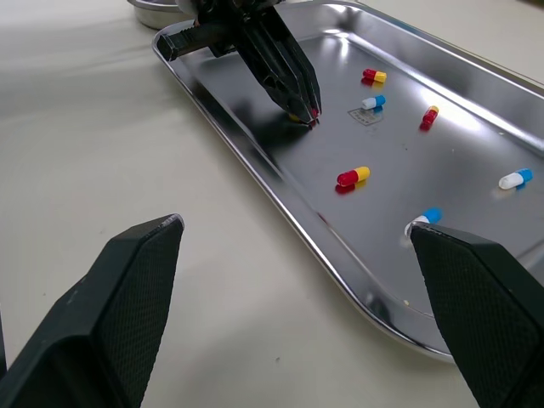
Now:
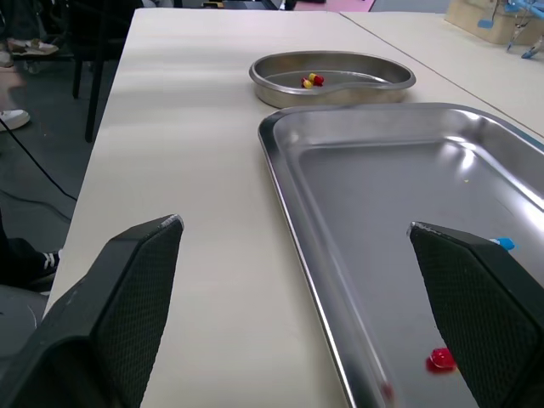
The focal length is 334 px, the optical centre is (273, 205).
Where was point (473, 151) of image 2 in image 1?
[347, 38]
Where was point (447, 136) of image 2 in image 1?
[324, 30]
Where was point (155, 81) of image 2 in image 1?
[18, 23]
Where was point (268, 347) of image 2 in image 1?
[213, 207]
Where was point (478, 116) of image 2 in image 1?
[345, 8]
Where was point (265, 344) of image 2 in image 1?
[210, 206]
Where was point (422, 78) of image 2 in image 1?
out of view
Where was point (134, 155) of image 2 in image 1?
[29, 96]
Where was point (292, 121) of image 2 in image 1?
hidden
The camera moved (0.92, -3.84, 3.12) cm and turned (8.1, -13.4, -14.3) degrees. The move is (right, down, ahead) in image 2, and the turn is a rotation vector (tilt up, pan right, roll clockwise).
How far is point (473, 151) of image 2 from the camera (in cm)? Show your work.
In image 1: (347, 38)
Lens distortion: small
With the camera's turn undone = (347, 38) rotated by (-8.1, 13.4, 14.3) degrees = (464, 114)
Parallax in y = 114 - 151 = -37 px
Pixels from centre = 114 - 205 = -91 px
Depth = (focal length × move down - pixels from centre × move ahead) / parallax = (334 × (-3.84) - (-91) × 3.12) / (-37) = (-1282.56 - (-283.92)) / (-37) = -998.64 / (-37) = 27.0 cm
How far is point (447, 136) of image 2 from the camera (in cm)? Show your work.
In image 1: (324, 30)
Lens distortion: small
With the camera's turn undone = (324, 30) rotated by (-8.1, 13.4, 14.3) degrees = (440, 103)
Parallax in y = 103 - 136 = -33 px
Pixels from centre = 103 - 205 = -102 px
Depth = (focal length × move down - pixels from centre × move ahead) / parallax = (334 × (-3.84) - (-102) × 3.12) / (-33) = (-1282.56 - (-318.24)) / (-33) = -964.32 / (-33) = 29.2 cm
